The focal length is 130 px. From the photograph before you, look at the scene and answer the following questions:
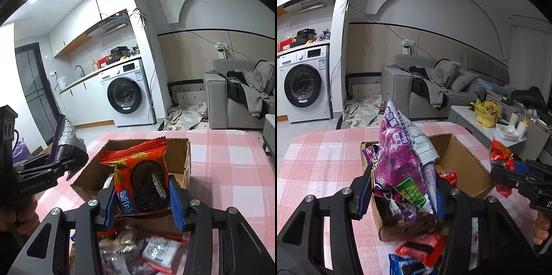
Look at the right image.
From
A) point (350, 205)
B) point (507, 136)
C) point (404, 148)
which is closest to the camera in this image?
point (350, 205)

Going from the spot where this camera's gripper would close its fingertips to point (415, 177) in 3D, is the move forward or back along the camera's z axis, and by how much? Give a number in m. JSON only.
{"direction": "back", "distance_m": 0.042}

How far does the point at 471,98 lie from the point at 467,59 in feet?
4.397

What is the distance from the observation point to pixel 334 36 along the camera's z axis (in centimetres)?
112.0

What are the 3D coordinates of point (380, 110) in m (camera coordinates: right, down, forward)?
(-0.566, -0.452, 2.061)

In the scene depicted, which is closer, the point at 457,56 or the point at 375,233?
the point at 375,233

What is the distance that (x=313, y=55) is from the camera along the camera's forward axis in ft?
3.483

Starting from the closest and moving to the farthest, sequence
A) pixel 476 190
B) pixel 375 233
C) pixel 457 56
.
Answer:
pixel 375 233
pixel 476 190
pixel 457 56

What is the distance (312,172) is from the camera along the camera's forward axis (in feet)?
0.992

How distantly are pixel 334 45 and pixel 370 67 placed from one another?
89.5 centimetres

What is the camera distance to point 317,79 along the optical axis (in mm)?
1250

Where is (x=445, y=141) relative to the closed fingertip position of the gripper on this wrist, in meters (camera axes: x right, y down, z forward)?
(0.102, -0.020, 0.233)

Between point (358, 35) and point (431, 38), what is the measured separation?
4.696ft

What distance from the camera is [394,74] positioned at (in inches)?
60.05

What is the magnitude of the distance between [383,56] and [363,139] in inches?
85.44

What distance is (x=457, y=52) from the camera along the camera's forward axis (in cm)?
244.0

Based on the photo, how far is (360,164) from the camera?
38.3 centimetres

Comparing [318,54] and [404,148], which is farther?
[318,54]

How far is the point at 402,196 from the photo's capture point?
0.303 feet

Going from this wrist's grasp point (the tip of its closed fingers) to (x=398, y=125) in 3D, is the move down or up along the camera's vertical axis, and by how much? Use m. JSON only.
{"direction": "up", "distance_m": 0.040}

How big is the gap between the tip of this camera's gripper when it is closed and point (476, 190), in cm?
24.9

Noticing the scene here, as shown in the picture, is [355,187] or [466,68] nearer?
[355,187]

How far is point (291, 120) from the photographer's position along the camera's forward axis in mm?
1372

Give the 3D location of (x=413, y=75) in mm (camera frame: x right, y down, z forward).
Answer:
(0, -911, 1775)

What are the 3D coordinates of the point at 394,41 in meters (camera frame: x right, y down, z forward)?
(-0.323, -1.778, 1.919)

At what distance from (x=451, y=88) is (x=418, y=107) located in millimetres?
955

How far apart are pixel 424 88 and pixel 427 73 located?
56.8cm
